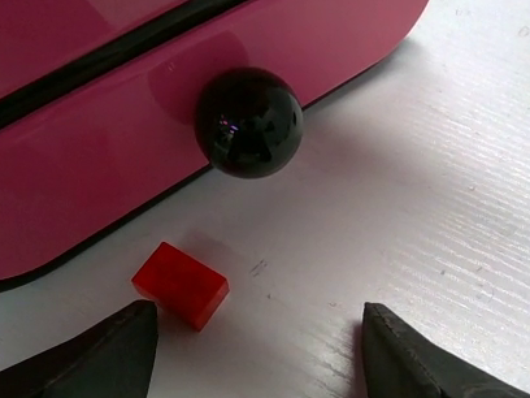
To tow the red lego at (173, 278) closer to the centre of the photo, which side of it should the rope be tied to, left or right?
Right
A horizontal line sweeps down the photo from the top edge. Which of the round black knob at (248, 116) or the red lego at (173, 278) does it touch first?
The round black knob
